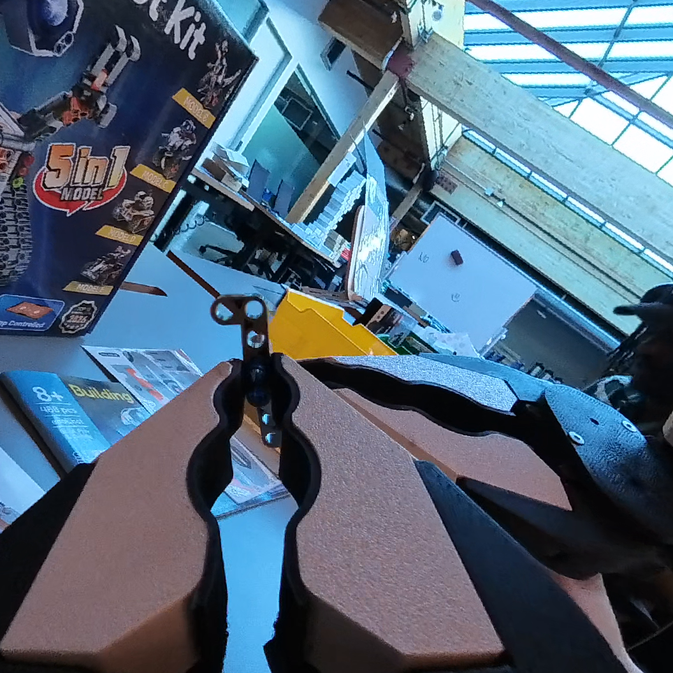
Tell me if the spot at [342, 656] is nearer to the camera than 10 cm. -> Yes.
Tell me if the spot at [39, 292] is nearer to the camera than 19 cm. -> No.
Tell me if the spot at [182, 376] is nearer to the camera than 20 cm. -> No.
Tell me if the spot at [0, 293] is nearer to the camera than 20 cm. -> No.
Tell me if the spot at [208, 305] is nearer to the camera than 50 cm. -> No.
